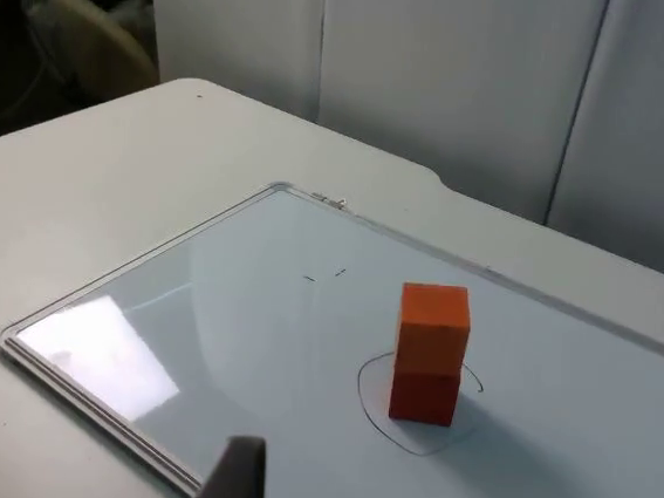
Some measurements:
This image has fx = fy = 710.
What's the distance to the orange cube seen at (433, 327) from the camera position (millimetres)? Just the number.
502

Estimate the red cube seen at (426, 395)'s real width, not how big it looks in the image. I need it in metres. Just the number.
0.048

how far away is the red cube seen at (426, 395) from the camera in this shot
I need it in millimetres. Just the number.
540

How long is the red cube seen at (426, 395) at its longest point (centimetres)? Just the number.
10.9

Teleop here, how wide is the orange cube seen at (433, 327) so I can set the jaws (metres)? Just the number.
0.048

